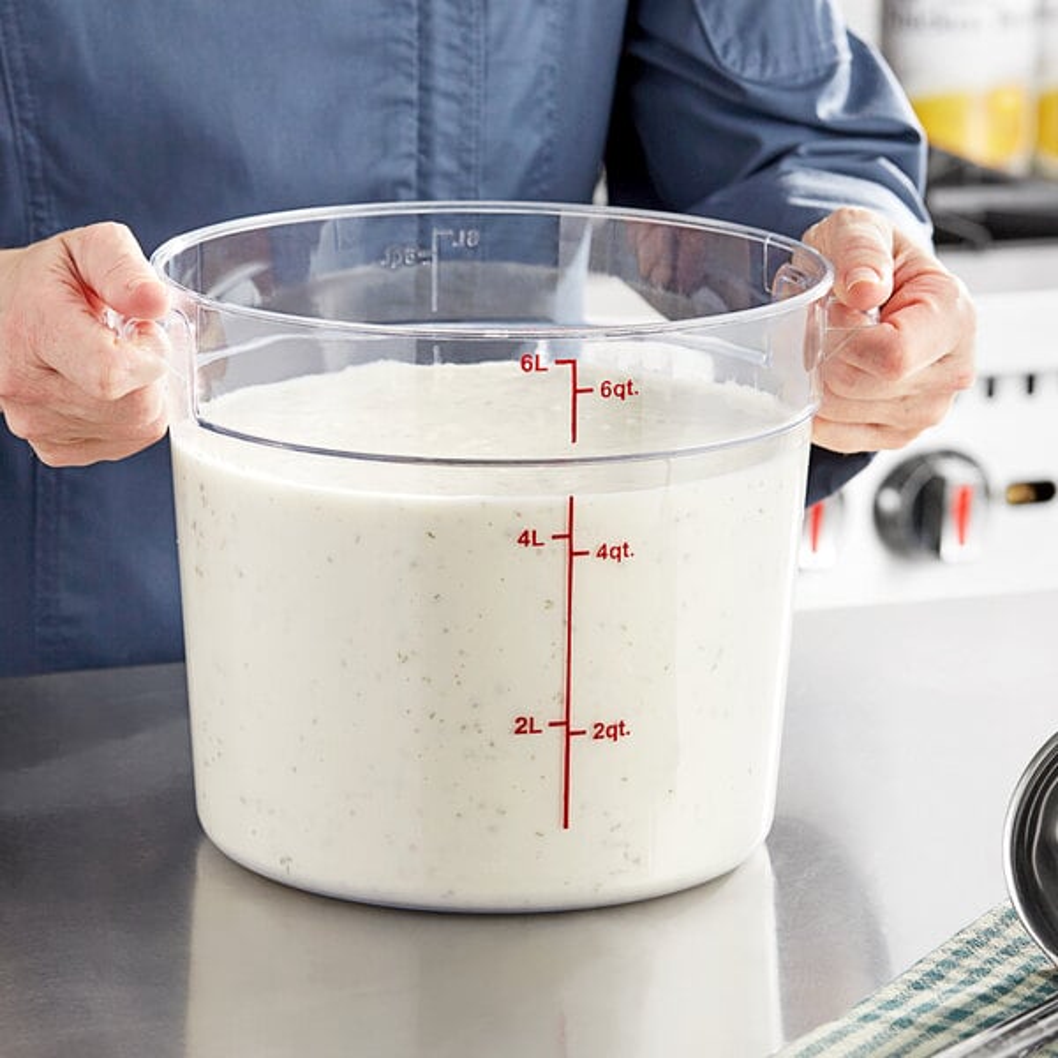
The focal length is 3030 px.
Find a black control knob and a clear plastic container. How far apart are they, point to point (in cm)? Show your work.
Black control knob: at (933, 506), depth: about 168.2 cm
Clear plastic container: at (489, 542), depth: about 95.7 cm
Offset in the image plane: about 23.8 cm
Depth offset = 168.2 - 95.7 = 72.5 cm
Distance = sqrt(offset in the image plane^2 + depth offset^2) = sqrt(23.8^2 + 72.5^2) = 76.3 cm
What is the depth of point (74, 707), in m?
1.18
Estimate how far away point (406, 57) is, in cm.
131.6
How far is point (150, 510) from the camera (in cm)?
134.7
